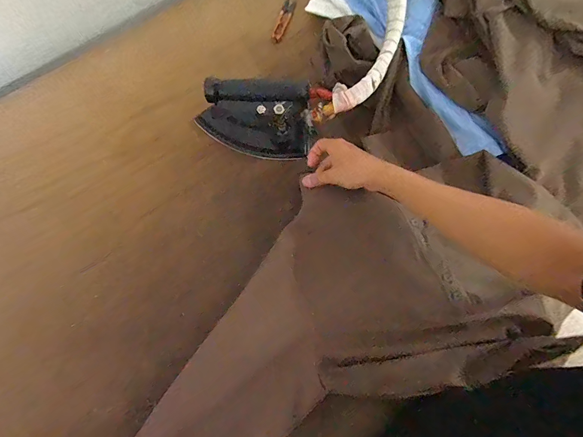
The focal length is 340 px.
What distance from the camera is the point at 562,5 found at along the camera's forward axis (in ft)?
1.60

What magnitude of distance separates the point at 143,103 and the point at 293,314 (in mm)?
452

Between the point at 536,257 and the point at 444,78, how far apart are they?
29.8 centimetres

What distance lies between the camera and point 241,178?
0.61 meters

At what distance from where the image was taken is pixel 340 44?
54.7 centimetres

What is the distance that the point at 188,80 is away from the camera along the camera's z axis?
0.61 m

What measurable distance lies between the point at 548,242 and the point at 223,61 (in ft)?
1.90

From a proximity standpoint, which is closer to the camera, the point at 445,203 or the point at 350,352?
the point at 445,203

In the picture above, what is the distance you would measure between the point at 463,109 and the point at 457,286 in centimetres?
26.9

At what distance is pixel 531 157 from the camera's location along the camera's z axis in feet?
1.65

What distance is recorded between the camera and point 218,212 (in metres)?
0.61

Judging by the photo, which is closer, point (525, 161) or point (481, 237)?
point (481, 237)

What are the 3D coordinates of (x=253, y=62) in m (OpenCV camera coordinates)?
(-0.072, -0.293, 0.629)

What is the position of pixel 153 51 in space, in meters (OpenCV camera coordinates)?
(-0.260, -0.312, 0.619)

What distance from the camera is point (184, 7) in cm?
66.3

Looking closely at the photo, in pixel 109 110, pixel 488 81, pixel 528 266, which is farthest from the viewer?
pixel 109 110

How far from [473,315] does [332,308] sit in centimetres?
20.3

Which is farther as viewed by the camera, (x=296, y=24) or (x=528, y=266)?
(x=296, y=24)

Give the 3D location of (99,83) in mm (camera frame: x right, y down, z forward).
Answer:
(-349, -243, 595)

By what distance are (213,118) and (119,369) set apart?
427 mm

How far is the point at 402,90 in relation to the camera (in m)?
0.56

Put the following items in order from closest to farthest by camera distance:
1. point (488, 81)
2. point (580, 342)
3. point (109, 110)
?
point (580, 342) → point (488, 81) → point (109, 110)

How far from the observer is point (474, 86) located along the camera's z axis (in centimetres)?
50.8
